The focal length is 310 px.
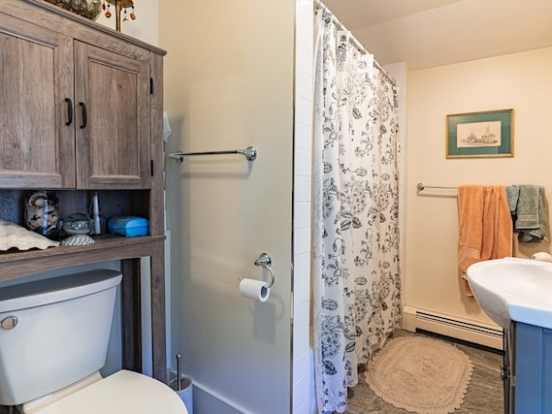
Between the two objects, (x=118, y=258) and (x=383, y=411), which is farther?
(x=383, y=411)

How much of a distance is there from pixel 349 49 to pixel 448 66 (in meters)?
1.33

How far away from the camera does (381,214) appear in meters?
2.22

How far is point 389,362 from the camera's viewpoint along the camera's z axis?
219 cm

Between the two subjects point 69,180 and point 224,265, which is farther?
point 224,265

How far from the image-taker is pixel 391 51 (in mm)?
2486

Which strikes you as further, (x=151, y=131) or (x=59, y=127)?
(x=151, y=131)

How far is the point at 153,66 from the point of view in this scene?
4.70ft

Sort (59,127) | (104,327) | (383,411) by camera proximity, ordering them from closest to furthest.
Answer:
(59,127) < (104,327) < (383,411)

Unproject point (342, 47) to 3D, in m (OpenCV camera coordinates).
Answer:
(0.36, -0.86, 1.69)

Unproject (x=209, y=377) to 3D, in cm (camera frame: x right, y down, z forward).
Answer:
(-36, 92, 171)

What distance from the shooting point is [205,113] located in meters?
1.67

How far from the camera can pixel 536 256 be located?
158 cm

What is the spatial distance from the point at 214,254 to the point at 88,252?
0.58m

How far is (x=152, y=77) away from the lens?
4.69ft

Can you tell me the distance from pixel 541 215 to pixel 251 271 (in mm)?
2145

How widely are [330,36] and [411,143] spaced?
1.55 metres

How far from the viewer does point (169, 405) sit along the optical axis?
1.19 meters

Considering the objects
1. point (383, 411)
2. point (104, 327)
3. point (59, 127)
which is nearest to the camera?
point (59, 127)

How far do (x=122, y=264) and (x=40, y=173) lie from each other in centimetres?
71

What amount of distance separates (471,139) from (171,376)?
8.93ft

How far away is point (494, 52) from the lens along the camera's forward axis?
2.32 m

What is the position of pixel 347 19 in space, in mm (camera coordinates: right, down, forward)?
(515, -1335, 2224)
